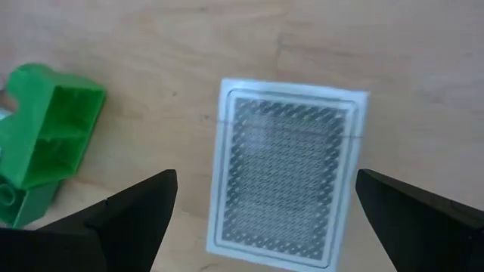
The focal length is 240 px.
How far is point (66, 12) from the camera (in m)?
0.150
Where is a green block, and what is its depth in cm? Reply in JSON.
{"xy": [41, 143], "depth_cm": 13.2}
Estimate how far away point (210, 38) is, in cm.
13.6
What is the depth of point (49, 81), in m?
0.122
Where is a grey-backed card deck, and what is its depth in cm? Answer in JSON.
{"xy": [286, 173], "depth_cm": 11.8}
